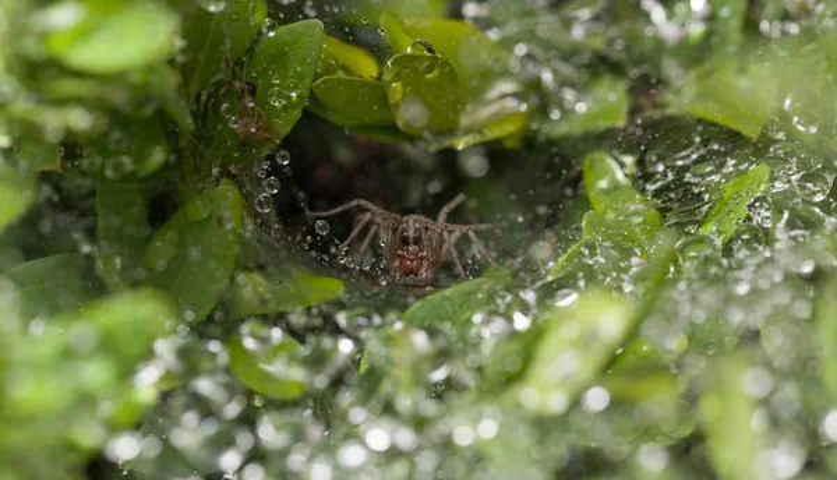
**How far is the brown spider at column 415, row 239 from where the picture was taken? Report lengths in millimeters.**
129 mm

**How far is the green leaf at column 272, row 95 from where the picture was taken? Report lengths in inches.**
3.8 in

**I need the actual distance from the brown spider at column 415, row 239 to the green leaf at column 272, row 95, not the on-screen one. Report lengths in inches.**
1.5 in

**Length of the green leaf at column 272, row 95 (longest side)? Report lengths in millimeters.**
19 mm

